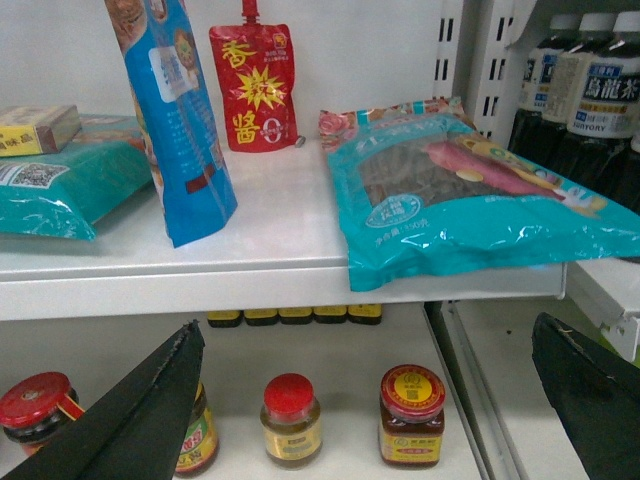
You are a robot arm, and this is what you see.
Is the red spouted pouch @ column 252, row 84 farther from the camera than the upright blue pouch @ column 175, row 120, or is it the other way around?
the red spouted pouch
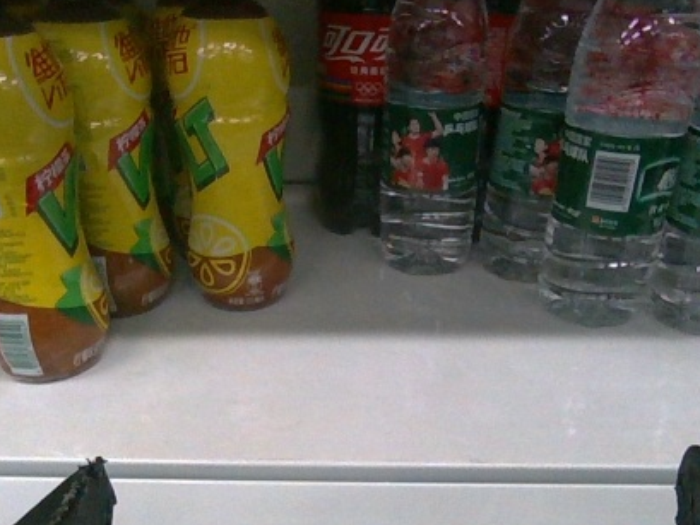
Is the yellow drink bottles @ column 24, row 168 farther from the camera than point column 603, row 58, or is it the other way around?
point column 603, row 58
